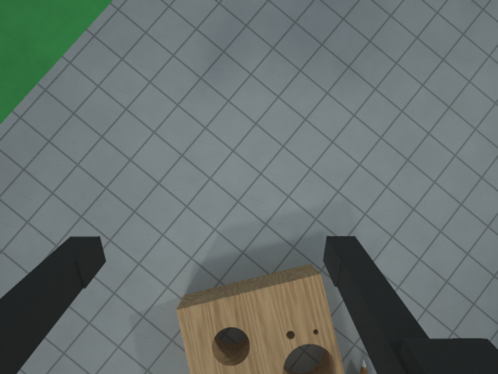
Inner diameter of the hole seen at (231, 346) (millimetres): 33mm
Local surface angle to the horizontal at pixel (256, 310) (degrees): 0 deg
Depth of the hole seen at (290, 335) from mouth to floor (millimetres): 9mm
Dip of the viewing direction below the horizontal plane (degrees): 87 deg
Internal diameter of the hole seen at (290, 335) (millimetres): 7mm
